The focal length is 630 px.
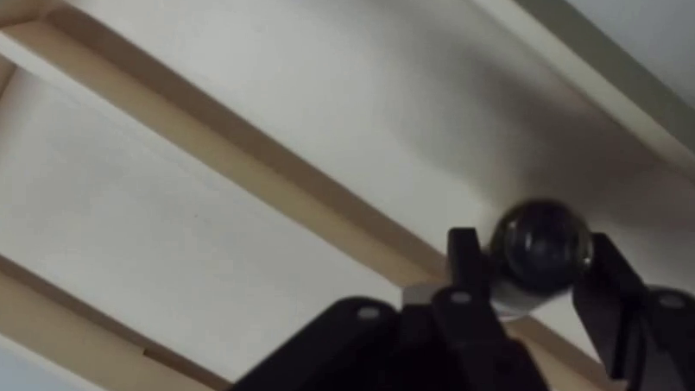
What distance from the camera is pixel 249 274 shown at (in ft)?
0.755

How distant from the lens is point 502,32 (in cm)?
18.8

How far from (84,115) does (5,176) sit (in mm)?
36

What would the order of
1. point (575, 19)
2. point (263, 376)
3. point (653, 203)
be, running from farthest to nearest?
1. point (653, 203)
2. point (575, 19)
3. point (263, 376)

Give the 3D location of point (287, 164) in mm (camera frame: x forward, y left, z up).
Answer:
(211, 19, 10)

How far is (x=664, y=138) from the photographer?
188 millimetres

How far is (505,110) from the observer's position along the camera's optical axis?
0.649 ft

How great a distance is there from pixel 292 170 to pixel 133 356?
88 millimetres

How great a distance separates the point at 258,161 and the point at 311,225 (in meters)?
0.027

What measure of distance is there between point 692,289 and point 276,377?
0.590 feet

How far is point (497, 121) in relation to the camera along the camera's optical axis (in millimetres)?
200

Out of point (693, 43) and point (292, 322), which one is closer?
point (693, 43)

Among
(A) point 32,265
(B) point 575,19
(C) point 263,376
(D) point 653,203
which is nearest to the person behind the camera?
(C) point 263,376

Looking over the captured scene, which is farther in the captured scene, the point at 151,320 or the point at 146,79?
the point at 151,320

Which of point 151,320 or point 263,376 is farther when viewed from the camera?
point 151,320

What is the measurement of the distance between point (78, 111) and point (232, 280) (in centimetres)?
7.5

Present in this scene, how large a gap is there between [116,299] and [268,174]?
0.079 meters

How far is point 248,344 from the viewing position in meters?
0.243

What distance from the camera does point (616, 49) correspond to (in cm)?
18.8

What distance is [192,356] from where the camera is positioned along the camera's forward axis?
9.71 inches

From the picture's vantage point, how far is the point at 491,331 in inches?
4.42

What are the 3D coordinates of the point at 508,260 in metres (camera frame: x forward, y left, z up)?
(0.159, -0.041, -0.017)

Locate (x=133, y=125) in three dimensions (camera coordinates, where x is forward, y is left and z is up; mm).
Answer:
(194, 62, 20)
